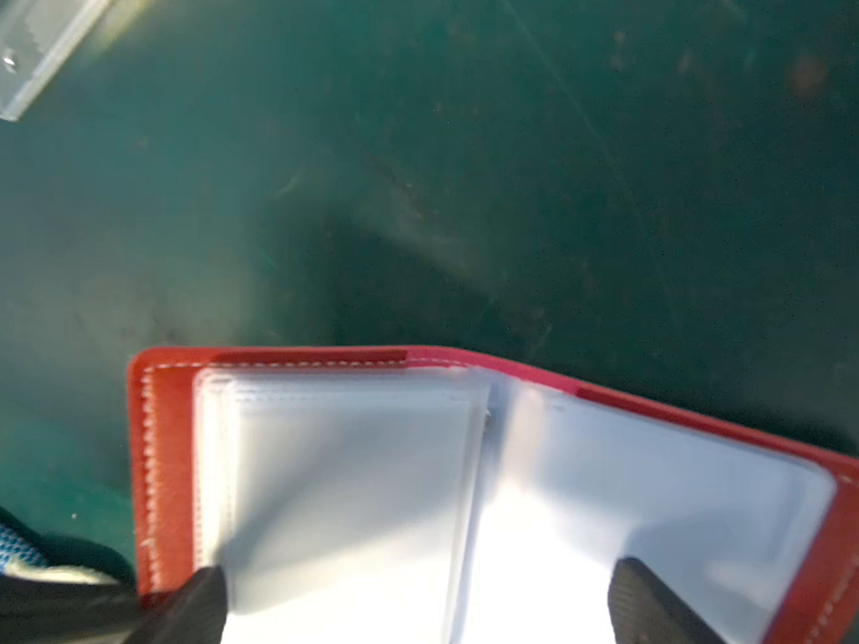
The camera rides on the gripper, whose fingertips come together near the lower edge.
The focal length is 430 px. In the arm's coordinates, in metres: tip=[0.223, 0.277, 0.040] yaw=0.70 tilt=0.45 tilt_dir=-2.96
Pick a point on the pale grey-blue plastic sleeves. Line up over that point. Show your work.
Pale grey-blue plastic sleeves: at (349, 506)
Where the gripper would land: (425, 592)
Gap right in the picture ≈ -0.014 m
Gap up in the picture ≈ 0.022 m
Picture right, in the arm's axes = (cos(yaw), sin(yaw)) = (cos(0.70), sin(0.70)) = (0.765, 0.644)
Picture up, in the arm's axes = (-sin(yaw), cos(yaw)) = (-0.644, 0.765)
Move = gap right × picture right + gap up × picture up = -0.014 × (0.765, 0.644) + 0.022 × (-0.644, 0.765) = (-0.025, 0.008) m
Goal = tip + move = (0.223, 0.277) + (-0.025, 0.008) = (0.198, 0.285) m
Distance to move = √((-0.025)² + 0.008²) = 0.026 m
Lined up already (within 0.02 m)? 0.026 ≥ 0.02, so no
